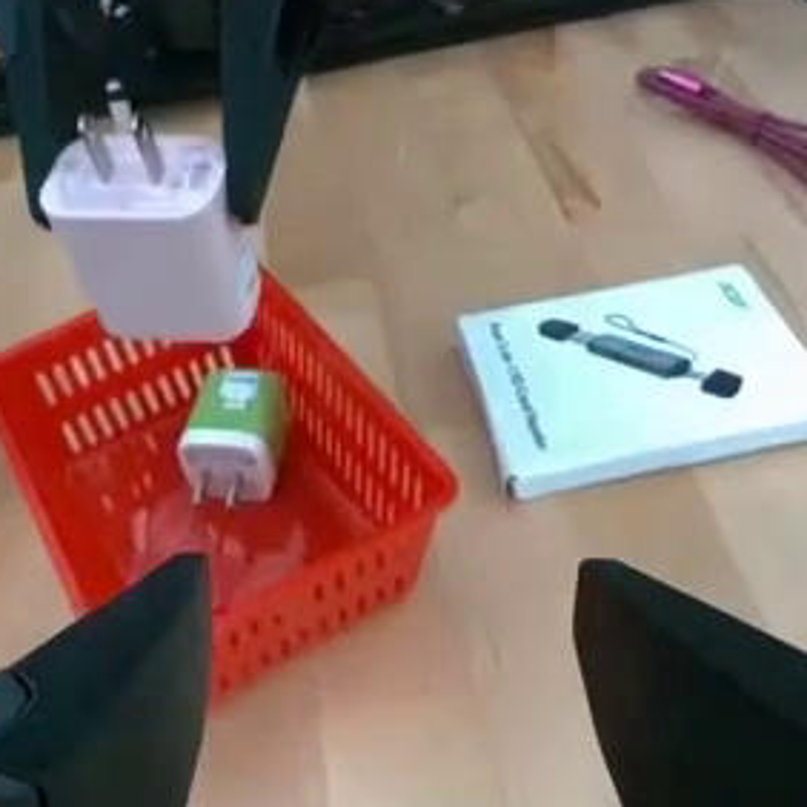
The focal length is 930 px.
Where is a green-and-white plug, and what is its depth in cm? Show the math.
Position in the image: (230, 433)
Endpoints: (221, 501), (245, 368)
Apparent size = √((245 - 221)² + (501 - 368)²) = 135 px
True size ≈ 5.0 cm
Distance = focal length × true size / apparent size = 930 × 5.0 / 135 = 34.4 cm
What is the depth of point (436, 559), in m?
0.320
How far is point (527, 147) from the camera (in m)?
0.480
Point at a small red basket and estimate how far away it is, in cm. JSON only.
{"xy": [227, 502], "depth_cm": 34.6}
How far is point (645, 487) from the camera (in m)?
0.325
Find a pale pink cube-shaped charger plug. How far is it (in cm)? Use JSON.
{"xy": [144, 216], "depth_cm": 20.7}
